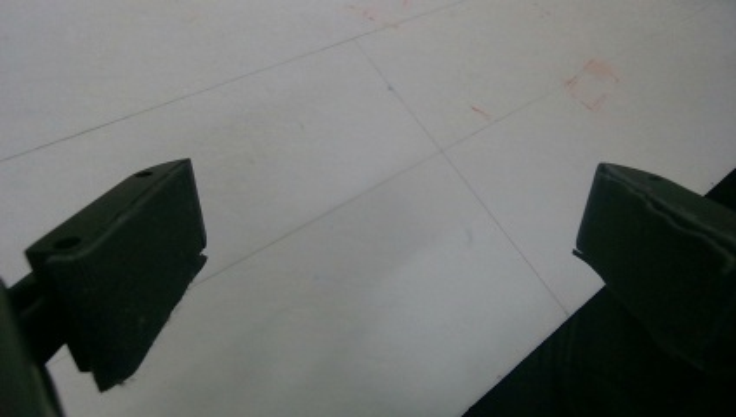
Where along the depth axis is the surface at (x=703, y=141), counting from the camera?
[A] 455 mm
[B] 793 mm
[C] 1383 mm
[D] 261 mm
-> D
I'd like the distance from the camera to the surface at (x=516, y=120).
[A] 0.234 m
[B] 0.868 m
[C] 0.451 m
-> A
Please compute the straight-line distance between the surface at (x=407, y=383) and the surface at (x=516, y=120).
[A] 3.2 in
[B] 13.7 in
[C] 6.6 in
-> C
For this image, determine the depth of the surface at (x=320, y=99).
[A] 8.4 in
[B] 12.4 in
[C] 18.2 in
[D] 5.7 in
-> A
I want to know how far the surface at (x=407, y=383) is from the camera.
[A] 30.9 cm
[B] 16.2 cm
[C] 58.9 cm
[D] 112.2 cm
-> B
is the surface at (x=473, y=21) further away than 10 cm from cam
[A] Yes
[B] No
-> A
